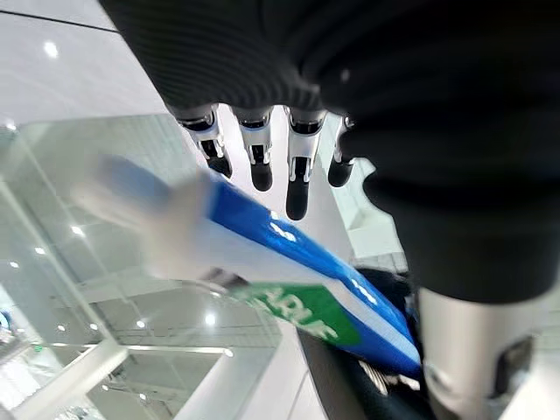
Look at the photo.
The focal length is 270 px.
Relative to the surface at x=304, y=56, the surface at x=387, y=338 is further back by 2 inches.
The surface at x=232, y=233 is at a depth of 3 inches.
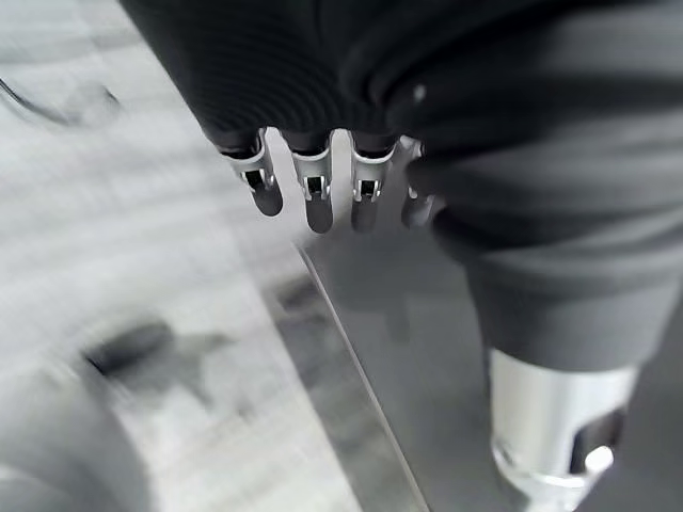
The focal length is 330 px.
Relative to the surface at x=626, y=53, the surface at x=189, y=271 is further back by 19 inches.
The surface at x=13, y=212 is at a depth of 18 inches.
